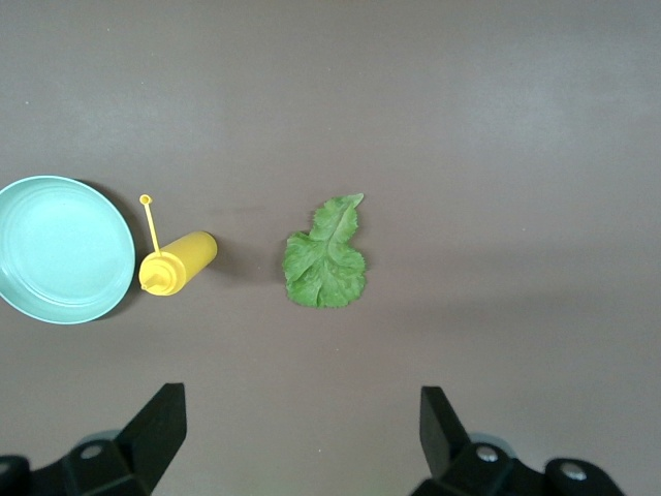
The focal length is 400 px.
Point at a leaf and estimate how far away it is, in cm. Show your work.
Location: (324, 269)
Endpoints: (322, 207), (325, 306)
Size in pixels = sqrt((325 - 322)^2 + (306 - 207)^2) = 99 px
True size ≈ 13.9 cm
Distance from the camera = focal length * true size / size in pixels = 400 * 13.9 / 99 = 56.2 cm
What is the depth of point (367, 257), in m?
0.56
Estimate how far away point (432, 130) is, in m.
0.53
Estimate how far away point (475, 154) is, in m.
0.53
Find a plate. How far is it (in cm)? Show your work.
Location: (67, 250)
Endpoints: (67, 178), (67, 323)
Size in pixels = 323 - 178 = 145 px
True size ≈ 19.7 cm
Distance from the camera = focal length * true size / size in pixels = 400 * 19.7 / 145 = 54.3 cm
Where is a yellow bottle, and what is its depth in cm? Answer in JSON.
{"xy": [172, 264], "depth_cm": 40.8}
